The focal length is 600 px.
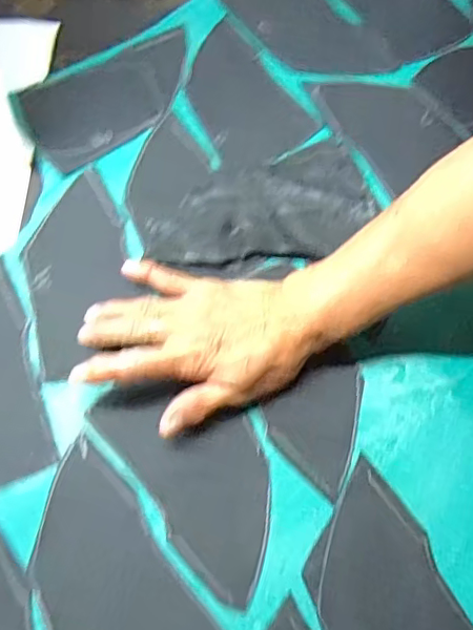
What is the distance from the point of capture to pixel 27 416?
0.437m

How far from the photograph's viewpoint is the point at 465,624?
0.388 meters

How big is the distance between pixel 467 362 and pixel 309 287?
0.130 m

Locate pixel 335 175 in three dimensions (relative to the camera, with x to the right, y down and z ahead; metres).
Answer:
(0.082, -0.116, 0.491)

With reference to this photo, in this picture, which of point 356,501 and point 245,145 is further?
point 245,145

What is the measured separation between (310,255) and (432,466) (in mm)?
176

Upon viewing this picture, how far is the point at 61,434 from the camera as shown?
432mm

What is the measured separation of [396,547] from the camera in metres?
0.404

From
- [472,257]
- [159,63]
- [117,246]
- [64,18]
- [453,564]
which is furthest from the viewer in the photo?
[64,18]

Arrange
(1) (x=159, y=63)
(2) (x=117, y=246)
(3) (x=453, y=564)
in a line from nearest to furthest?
(3) (x=453, y=564) → (2) (x=117, y=246) → (1) (x=159, y=63)

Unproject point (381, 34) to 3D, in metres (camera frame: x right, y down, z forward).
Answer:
(0.136, -0.264, 0.543)

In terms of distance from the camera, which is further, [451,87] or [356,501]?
[451,87]

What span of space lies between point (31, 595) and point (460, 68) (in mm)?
534

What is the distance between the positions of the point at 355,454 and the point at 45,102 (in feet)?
1.287

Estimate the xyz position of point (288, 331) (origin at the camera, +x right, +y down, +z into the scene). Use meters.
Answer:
(0.035, 0.010, 0.407)

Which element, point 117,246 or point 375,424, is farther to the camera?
point 117,246

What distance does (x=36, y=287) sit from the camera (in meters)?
0.475

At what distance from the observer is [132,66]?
0.545 metres

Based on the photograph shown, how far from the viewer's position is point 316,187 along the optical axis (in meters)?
0.489

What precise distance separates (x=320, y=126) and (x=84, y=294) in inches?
9.66

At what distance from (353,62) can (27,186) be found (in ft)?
1.020

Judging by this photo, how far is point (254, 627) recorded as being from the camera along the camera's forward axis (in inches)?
15.16

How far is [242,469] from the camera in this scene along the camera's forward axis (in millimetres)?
419
